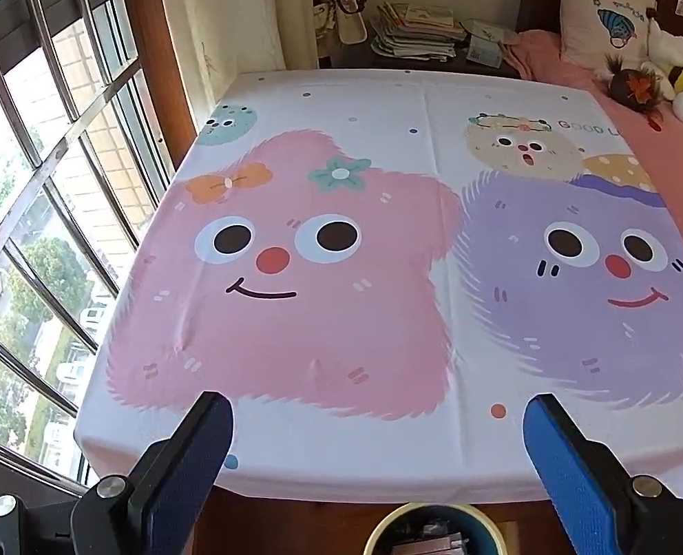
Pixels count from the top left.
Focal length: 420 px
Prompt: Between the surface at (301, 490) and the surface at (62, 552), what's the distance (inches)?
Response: About 11.1 inches.

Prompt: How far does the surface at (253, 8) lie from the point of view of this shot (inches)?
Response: About 24.5 inches.

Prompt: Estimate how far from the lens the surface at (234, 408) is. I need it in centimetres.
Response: About 34.0 centimetres.

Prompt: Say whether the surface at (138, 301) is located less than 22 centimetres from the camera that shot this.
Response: Nope.

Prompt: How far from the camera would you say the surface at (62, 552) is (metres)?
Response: About 0.062 metres.

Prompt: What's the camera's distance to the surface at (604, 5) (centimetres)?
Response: About 95.0 centimetres.

